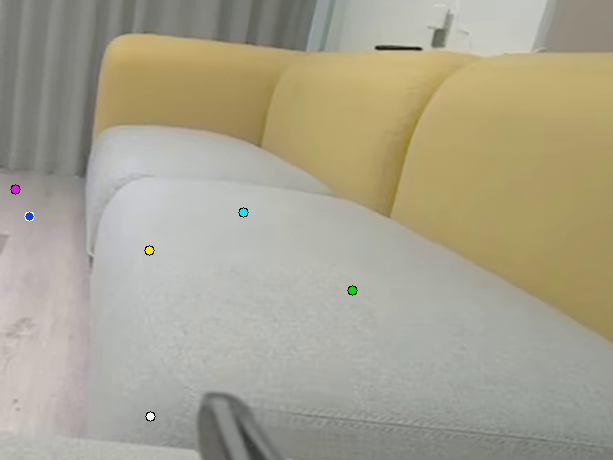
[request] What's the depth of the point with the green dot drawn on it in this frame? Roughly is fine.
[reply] 0.85 metres.
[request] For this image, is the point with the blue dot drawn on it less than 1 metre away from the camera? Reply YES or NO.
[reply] NO.
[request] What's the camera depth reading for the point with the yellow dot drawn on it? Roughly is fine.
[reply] I'd say 0.99 metres.
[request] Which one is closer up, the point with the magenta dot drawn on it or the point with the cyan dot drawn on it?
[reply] Going with the point with the cyan dot drawn on it.
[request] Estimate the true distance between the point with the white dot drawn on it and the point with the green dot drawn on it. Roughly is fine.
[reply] It comes to 0.31 metres.
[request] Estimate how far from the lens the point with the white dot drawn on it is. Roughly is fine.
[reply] That's 0.61 metres.
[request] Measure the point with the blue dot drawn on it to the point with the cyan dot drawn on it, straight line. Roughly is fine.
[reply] It's about 1.58 metres.
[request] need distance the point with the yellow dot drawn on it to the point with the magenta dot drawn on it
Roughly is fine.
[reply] Just about 2.26 metres.
